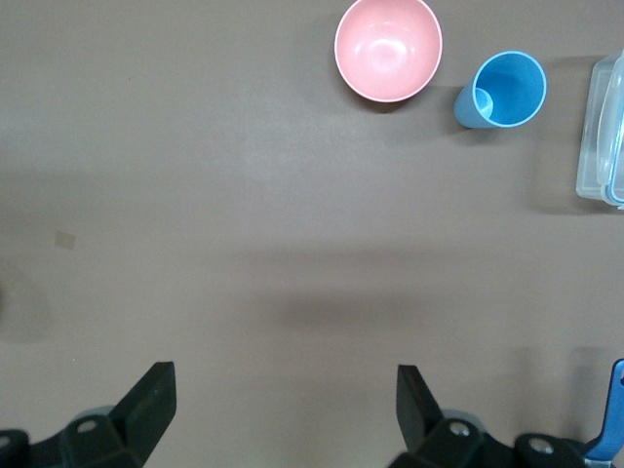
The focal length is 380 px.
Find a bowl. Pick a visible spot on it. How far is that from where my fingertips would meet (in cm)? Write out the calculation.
Where the fingertips would meet: pixel (289, 372), depth ≈ 16.4 cm
Bowl: pixel (388, 39), depth ≈ 49.7 cm
Ahead = object depth - fingertip depth = 49.7 - 16.4 = 33.3 cm
Right of the fingertips ≈ 10.9 cm
Down from the fingertips ≈ -32.0 cm
Distance = √(ahead² + right² + down²) = √(33.3² + 10.9² + (-32.0)²) = 47.5 cm
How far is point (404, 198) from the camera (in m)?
0.543
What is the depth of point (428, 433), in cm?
11.0
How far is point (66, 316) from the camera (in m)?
0.586
